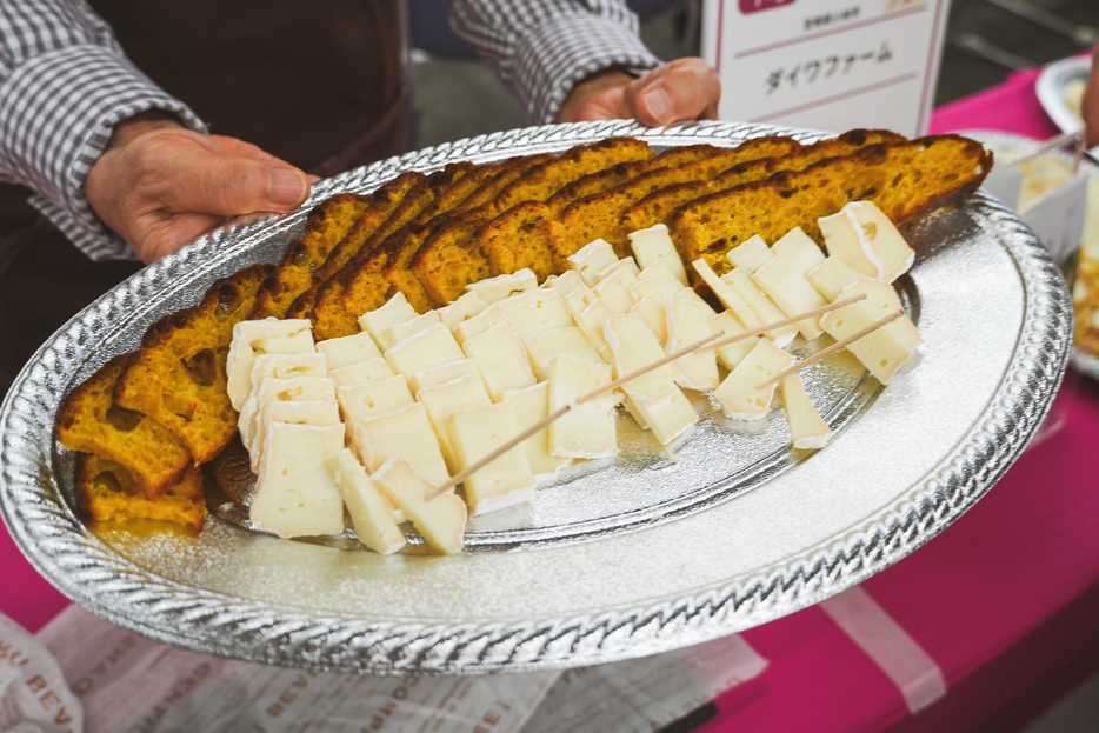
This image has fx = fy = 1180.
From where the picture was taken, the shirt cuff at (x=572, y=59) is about 77.3 centimetres away.
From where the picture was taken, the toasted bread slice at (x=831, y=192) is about 61.4 centimetres away.
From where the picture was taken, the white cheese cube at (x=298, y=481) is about 50.0 centimetres away.
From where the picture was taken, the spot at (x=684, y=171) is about 62.3 centimetres away.
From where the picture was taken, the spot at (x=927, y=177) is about 62.1 centimetres away.
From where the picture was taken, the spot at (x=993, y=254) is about 59.4 centimetres away.
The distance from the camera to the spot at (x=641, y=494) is 51.7 centimetres.
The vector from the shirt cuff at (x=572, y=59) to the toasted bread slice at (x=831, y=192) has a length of 23.5 centimetres.
